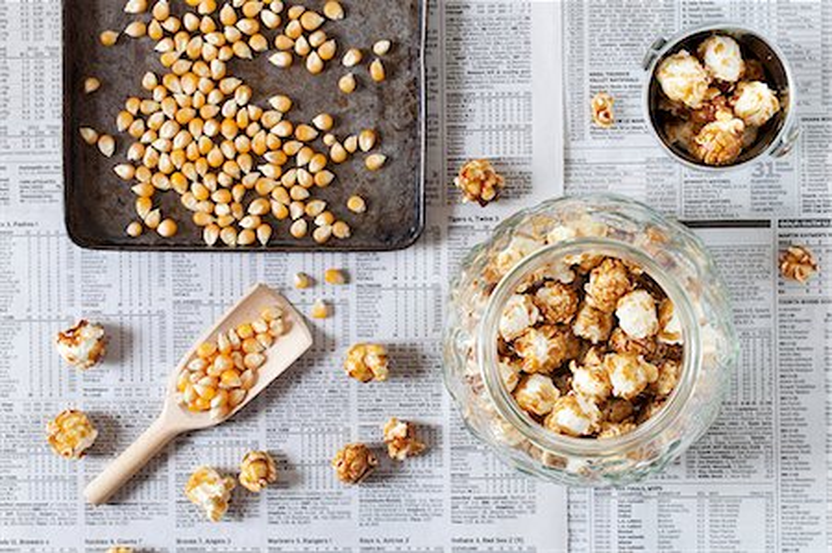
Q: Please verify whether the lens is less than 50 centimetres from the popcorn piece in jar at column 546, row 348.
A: No.
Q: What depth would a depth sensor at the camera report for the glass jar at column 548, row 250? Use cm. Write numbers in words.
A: Seventy-seven centimetres.
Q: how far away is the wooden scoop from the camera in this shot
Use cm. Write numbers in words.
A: Eighty-seven centimetres.
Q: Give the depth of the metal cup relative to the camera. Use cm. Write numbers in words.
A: Eighty-five centimetres.
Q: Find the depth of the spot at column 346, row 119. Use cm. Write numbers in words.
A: Eighty-seven centimetres.
